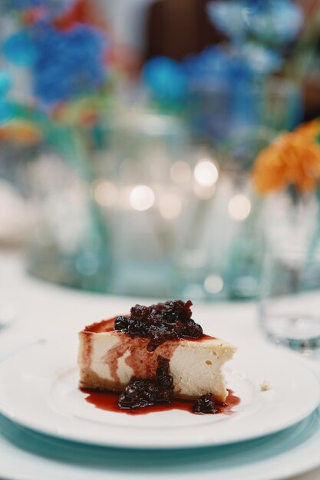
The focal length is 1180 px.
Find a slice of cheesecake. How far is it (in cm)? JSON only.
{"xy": [146, 348], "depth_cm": 83.5}
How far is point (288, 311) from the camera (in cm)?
104.7
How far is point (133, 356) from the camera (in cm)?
83.9
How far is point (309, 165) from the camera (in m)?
1.040
